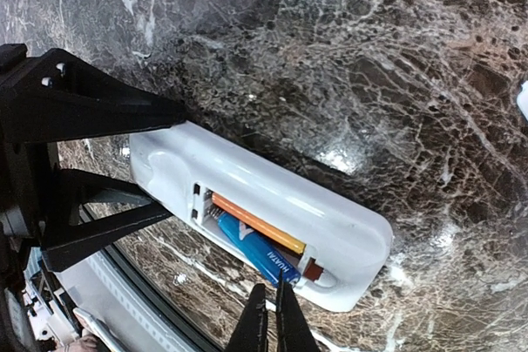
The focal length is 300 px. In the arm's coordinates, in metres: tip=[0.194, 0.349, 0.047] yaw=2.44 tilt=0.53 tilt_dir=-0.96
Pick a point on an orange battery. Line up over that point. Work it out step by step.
Orange battery: at (256, 223)
Going straight down, the gripper lands at: (288, 274)
Offset right in the image: about -0.016 m
Offset up in the image: about 0.016 m
Image right, in the arm's axes = (cos(yaw), sin(yaw)) = (cos(2.44), sin(2.44)) = (-0.764, 0.645)
Image up, in the arm's axes = (-sin(yaw), cos(yaw)) = (-0.645, -0.764)
Move = offset right * image right + offset up * image up = -0.016 * (-0.764, 0.645) + 0.016 * (-0.645, -0.764) = (0.002, -0.023) m
New position = tip + move = (0.194, 0.349) + (0.002, -0.023) = (0.196, 0.326) m
Distance to move = sqrt(0.002^2 + (-0.023)^2) = 0.023 m
Lined up already (within 0.02 m)? 0.023 >= 0.02, so no
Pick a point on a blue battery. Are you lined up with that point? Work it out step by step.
Blue battery: at (266, 258)
Going straight down, the gripper lands at: (288, 274)
Offset right in the image: about -0.009 m
Offset up in the image: about 0.004 m
Image right, in the arm's axes = (cos(yaw), sin(yaw)) = (cos(2.44), sin(2.44)) = (-0.764, 0.645)
Image up, in the arm's axes = (-sin(yaw), cos(yaw)) = (-0.645, -0.764)
Move = offset right * image right + offset up * image up = -0.009 * (-0.764, 0.645) + 0.004 * (-0.645, -0.764) = (0.004, -0.009) m
New position = tip + move = (0.194, 0.349) + (0.004, -0.009) = (0.198, 0.340) m
Distance to move = sqrt(0.004^2 + (-0.009)^2) = 0.010 m
Lined up (within 0.02 m)? 0.010 < 0.02, so yes
